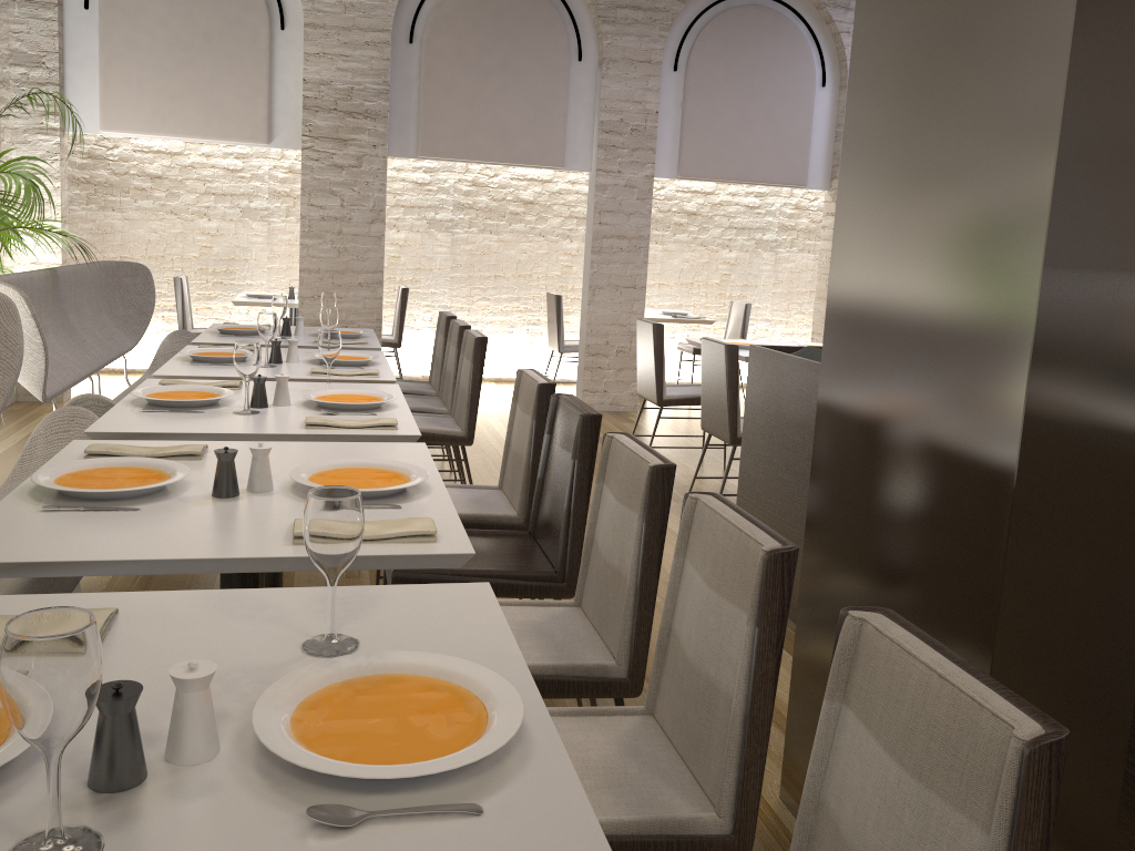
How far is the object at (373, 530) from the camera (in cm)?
196.7
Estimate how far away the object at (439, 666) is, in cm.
118.8
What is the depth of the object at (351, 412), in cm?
321.0
